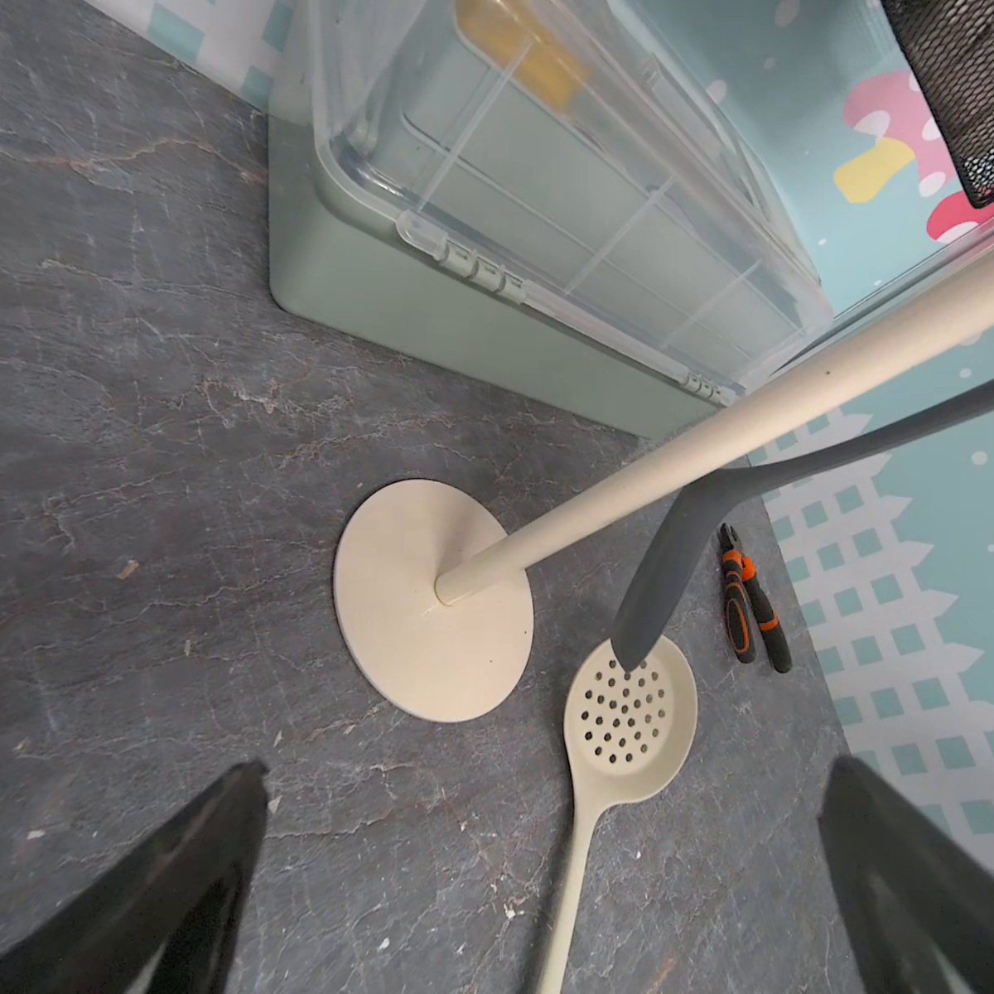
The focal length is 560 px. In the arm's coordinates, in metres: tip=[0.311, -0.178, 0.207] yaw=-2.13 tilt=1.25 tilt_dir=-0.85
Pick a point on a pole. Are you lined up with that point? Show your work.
Pole: pixel (953, 312)
Where the gripper would land if lowered straight down: (204, 881)
Offset right in the image ≈ 0.082 m
Offset up in the image ≈ 0.115 m
Image right, in the arm's axes = (cos(yaw), sin(yaw)) = (cos(-2.13), sin(-2.13)) = (-0.531, -0.848)
Image up, in the arm's axes = (-sin(yaw), cos(yaw)) = (0.848, -0.531)
Move = offset right · image right + offset up · image up = 0.082 · (-0.531, -0.848) + 0.115 · (0.848, -0.531) = (0.054, -0.131) m
New position = tip + move = (0.311, -0.178) + (0.054, -0.131) = (0.365, -0.309) m
Length of the move = √(0.054² + (-0.131)²) = 0.142 m
Lined up (within 0.02 m)? 0.142 ≥ 0.02, so no
